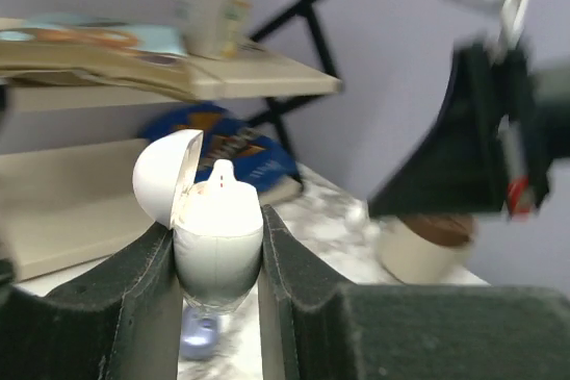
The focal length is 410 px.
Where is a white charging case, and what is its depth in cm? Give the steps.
Position in the image: (214, 216)
Opposite edges: (167, 136), (246, 294)
Span in the image = √((246 - 167)² + (294 - 136)²) = 177 px
Actual span ≈ 4.8 cm
Depth = focal length · actual span / span in the image = 410 · 4.8 / 177 = 11.1 cm
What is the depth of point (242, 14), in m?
0.59
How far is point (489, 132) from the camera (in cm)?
22.1
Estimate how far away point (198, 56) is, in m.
0.59
